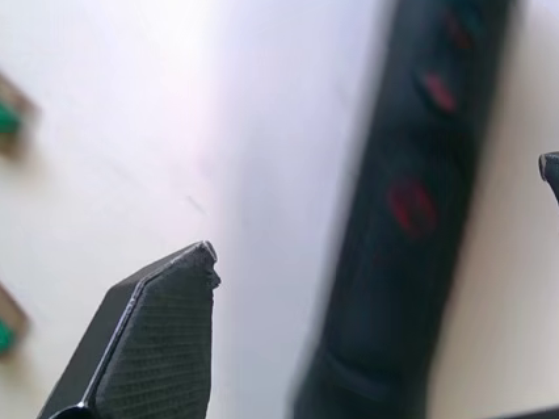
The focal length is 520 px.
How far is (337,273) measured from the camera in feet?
0.47

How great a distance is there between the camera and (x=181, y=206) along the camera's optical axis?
0.661 ft

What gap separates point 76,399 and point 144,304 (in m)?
0.02

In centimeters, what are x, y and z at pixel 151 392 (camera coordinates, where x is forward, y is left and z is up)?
(7.7, 1.8, -2.6)

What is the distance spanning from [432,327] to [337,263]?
32mm

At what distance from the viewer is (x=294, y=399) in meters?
0.16

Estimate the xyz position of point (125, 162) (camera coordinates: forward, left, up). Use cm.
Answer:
(21.1, 6.1, 1.9)

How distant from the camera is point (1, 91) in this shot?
22.9cm

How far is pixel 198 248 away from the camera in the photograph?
10.7 cm

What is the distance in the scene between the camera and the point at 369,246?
0.442ft

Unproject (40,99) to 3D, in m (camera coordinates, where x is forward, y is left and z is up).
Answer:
(0.224, 0.099, 0.046)

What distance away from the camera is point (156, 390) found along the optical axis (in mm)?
78

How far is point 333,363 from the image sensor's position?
0.14 metres

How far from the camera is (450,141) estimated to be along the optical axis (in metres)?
0.13

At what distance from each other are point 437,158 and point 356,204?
0.082 ft

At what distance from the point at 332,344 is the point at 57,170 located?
144mm

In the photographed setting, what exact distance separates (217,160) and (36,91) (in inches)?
3.53
